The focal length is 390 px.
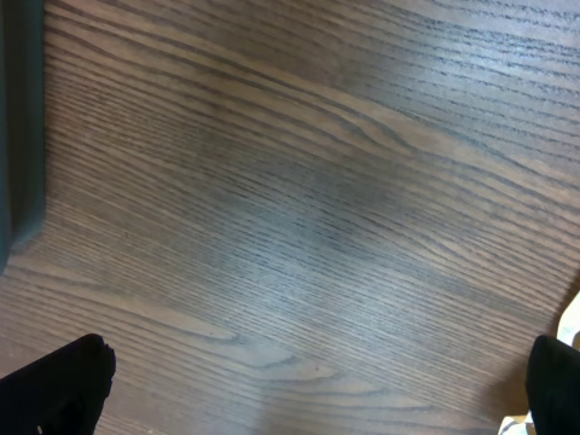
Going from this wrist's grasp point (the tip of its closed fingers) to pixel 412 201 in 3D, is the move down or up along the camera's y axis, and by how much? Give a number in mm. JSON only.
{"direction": "up", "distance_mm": 42}

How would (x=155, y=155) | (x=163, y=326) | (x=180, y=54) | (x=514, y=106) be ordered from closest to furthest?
(x=514, y=106) < (x=180, y=54) < (x=155, y=155) < (x=163, y=326)

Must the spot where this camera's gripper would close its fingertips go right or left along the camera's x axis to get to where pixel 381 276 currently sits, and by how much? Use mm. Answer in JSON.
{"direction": "right", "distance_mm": 45}

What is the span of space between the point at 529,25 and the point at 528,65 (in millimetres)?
16

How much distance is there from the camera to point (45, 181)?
23.4cm

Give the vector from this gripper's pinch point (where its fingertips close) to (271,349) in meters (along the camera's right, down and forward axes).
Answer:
(-0.017, 0.049, 0.153)

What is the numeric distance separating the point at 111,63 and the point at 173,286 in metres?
0.129

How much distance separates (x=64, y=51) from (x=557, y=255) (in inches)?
10.67

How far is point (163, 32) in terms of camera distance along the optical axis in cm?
19.1

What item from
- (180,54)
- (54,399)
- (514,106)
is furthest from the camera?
(180,54)

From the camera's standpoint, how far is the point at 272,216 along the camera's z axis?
215 millimetres

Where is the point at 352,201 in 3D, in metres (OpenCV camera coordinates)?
(0.033, -0.008, 0.202)

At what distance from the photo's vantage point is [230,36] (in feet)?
0.609

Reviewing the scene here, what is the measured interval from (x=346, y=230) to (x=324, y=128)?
0.055 meters

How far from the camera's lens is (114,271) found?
9.83 inches

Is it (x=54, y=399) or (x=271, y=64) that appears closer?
(x=54, y=399)

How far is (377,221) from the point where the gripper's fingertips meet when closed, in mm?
120

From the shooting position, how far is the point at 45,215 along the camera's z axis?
0.797 feet

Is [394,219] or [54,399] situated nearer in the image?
[54,399]

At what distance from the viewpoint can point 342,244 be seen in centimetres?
21.2

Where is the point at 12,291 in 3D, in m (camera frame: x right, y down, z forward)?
(-0.186, 0.050, 0.273)

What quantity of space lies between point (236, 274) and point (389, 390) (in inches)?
4.75

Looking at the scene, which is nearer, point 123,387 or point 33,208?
point 33,208

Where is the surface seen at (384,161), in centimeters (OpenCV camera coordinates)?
(4.7, -2.8, 19.2)

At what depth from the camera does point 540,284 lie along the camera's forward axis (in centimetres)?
19.7

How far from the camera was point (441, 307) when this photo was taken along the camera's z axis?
0.214 m

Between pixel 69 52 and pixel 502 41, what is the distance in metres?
0.207
